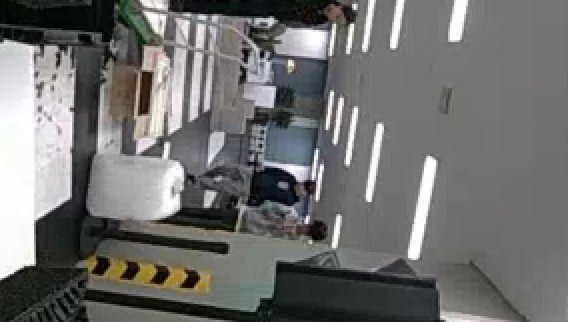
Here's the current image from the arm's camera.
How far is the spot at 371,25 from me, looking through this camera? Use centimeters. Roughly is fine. 848
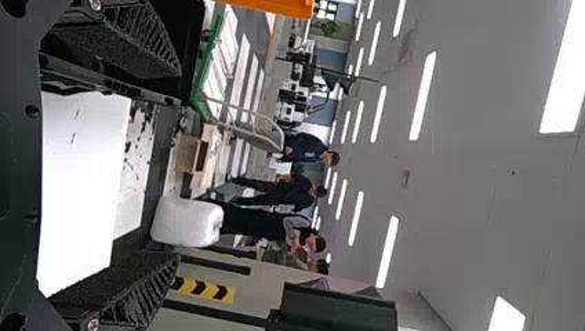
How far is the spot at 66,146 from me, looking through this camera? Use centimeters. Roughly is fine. 45
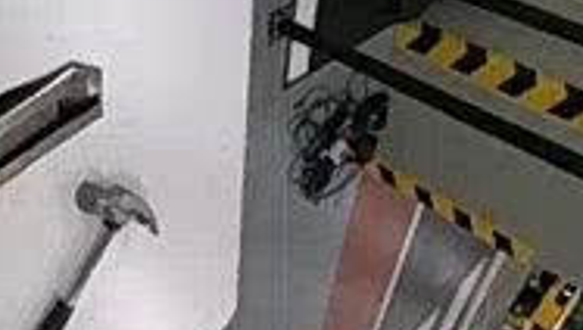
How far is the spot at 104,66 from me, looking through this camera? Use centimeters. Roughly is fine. 49
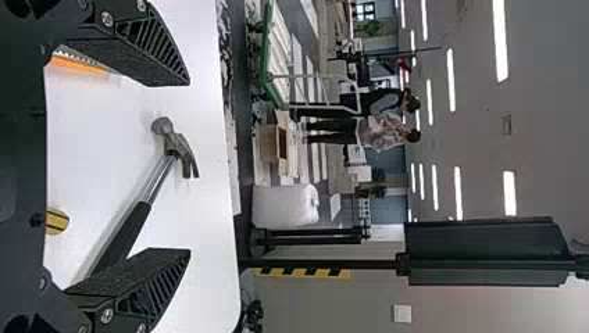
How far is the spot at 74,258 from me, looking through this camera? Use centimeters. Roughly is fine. 28
